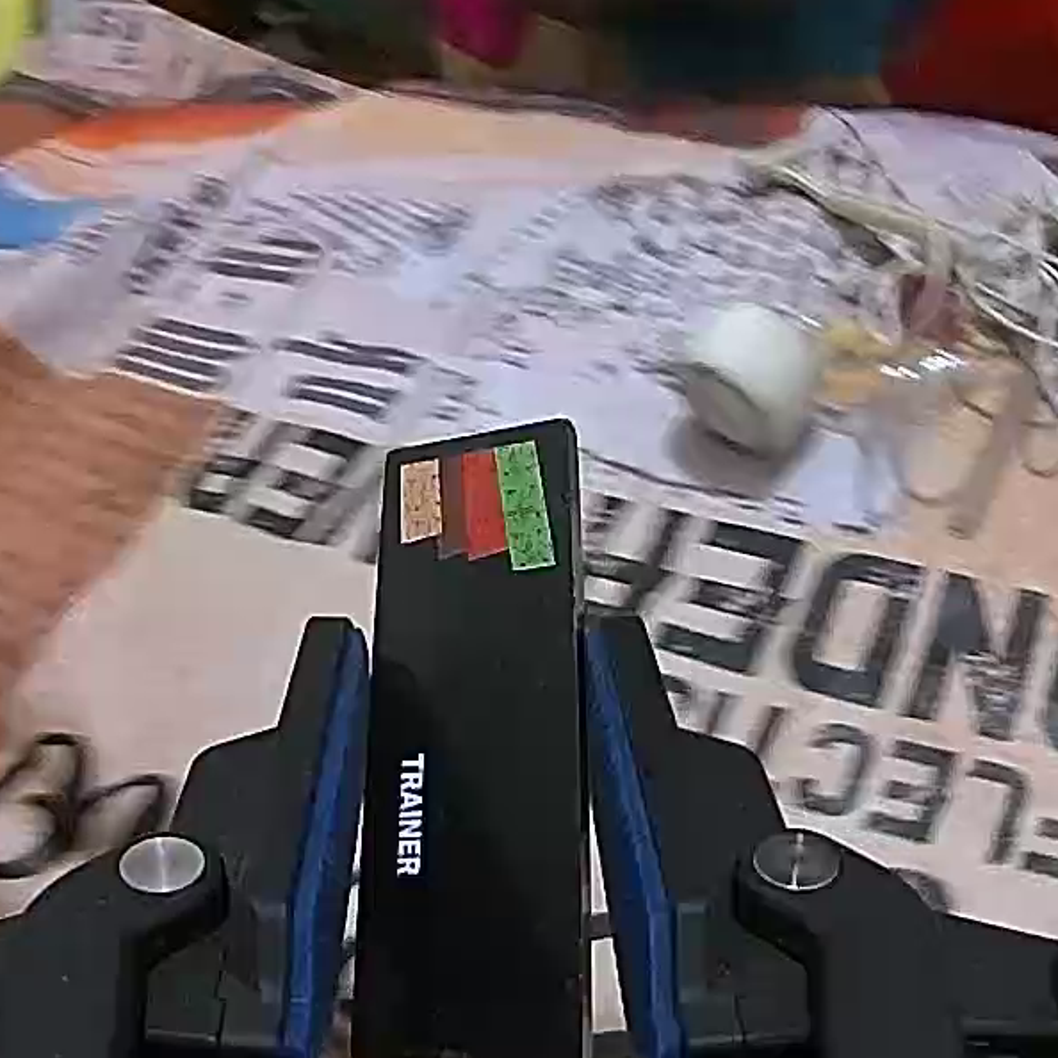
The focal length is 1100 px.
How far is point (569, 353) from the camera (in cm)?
34.6
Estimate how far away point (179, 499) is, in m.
0.356
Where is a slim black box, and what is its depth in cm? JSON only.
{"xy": [474, 811], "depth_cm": 10.8}
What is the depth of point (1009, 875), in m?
0.198
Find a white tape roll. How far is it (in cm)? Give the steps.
Pixel: (752, 369)
Opposite edges: (684, 350), (813, 402)
Size in pixels = √((813 − 684)² + (402 − 350)²) = 139 px
Actual size ≈ 3.7 cm
Distance = focal length × actual size / size in pixels = 1100 × 3.7 / 139 = 29.3 cm
